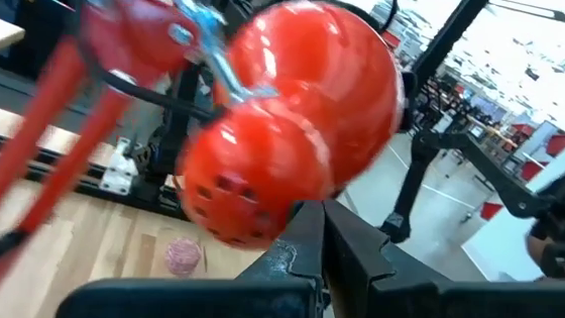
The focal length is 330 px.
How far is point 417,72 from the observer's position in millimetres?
590

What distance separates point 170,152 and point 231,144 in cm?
51.3

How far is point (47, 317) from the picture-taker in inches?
17.46

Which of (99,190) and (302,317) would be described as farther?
(99,190)

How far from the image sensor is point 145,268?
573mm

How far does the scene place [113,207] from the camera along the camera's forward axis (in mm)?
644

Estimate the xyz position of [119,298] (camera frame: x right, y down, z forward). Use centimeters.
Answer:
(-1.7, 1.5, 3.4)

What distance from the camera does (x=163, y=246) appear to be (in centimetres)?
62.9

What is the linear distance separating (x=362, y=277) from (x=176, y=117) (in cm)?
59.0

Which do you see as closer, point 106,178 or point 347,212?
point 347,212

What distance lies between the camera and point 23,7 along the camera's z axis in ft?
6.453

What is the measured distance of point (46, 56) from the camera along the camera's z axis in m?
2.053

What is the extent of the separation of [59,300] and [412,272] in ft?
1.828

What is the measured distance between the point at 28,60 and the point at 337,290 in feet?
8.646

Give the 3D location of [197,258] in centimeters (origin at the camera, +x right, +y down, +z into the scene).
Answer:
(-15.3, 18.0, 59.4)

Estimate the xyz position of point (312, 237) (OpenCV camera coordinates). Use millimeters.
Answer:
(7, 18, 76)

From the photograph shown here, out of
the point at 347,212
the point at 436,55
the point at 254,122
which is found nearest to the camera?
the point at 347,212

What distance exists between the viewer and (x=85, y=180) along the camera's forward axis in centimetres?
64.5

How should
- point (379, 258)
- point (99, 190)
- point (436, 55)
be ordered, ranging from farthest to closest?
point (99, 190), point (436, 55), point (379, 258)

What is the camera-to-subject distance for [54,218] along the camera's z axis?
563 millimetres

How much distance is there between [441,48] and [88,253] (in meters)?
0.699

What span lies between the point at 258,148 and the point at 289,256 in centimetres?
7.5

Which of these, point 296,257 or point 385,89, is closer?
point 296,257
